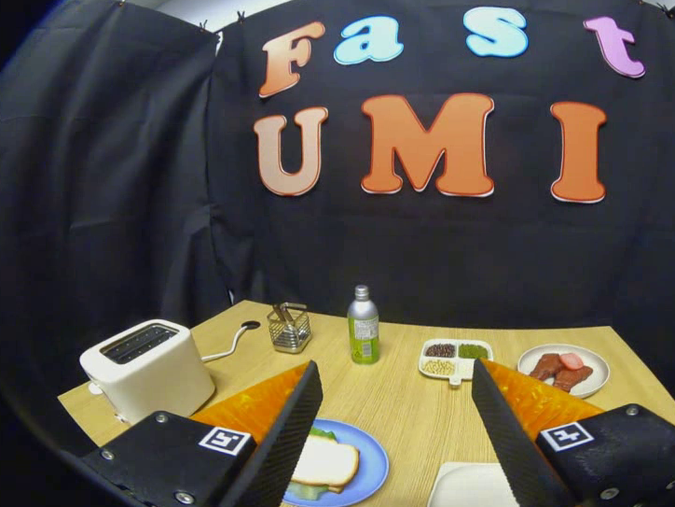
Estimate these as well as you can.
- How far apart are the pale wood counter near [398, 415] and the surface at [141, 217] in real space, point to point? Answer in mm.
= 1135
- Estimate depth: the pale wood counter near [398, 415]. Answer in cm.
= 44.3
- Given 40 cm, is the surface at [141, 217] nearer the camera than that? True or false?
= false
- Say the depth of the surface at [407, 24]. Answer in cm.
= 68.3
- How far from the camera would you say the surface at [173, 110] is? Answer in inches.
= 40.6
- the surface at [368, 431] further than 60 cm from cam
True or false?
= false
